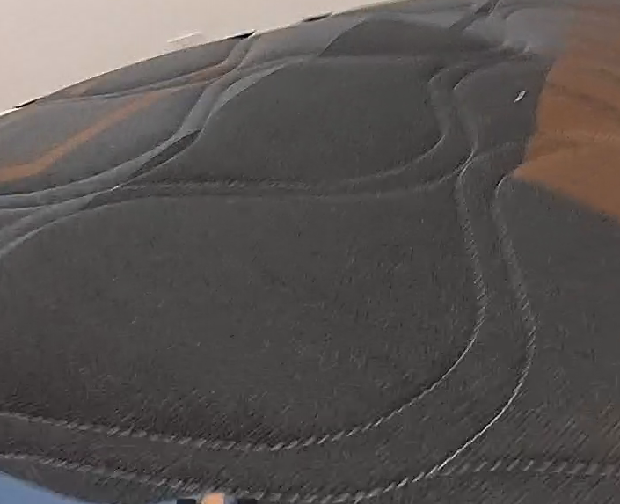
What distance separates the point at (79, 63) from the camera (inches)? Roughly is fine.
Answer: 53 in
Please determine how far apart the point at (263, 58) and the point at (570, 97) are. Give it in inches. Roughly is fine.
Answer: 10 in
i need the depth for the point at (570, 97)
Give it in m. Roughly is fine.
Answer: 0.44 m
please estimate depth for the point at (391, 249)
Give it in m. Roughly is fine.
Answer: 0.28 m
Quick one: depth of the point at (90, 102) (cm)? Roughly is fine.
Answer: 50 cm
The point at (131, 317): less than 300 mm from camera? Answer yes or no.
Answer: yes
